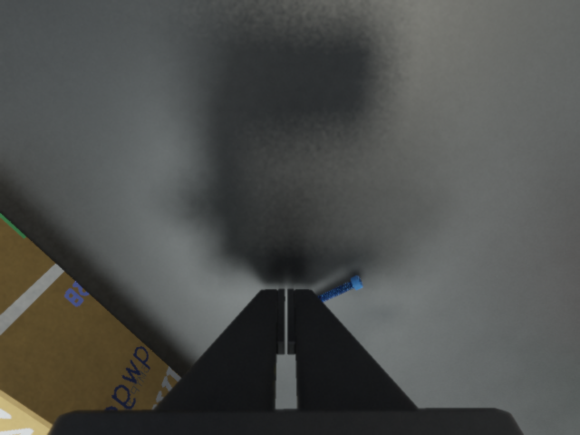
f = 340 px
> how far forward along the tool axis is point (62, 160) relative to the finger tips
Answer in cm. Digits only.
0.5
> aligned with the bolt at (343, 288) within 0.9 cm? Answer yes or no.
No
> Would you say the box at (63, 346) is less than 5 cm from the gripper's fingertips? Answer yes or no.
No
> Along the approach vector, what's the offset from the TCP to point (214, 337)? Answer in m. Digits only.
0.005
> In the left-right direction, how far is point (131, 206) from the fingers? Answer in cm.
5.0 to the left
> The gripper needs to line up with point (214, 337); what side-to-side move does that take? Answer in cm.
2.9 to the left
